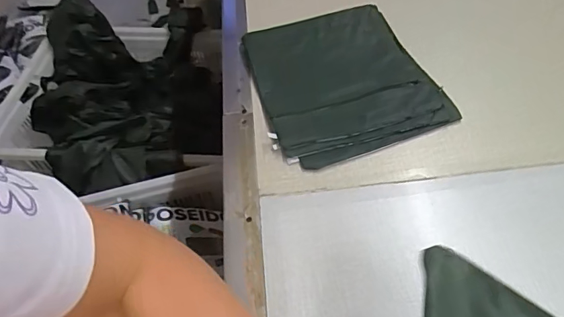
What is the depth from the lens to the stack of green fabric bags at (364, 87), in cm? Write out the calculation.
Edges: (268, 128), (426, 73)
Real size parallel to the image plane ≈ 28.4 cm
Apparent size = sqrt((426 - 268)^2 + (128 - 73)^2) = 167 px
Focal length ≈ 440 px
Distance = focal length * real size / apparent size = 440 * 28.4 / 167 = 74.8 cm
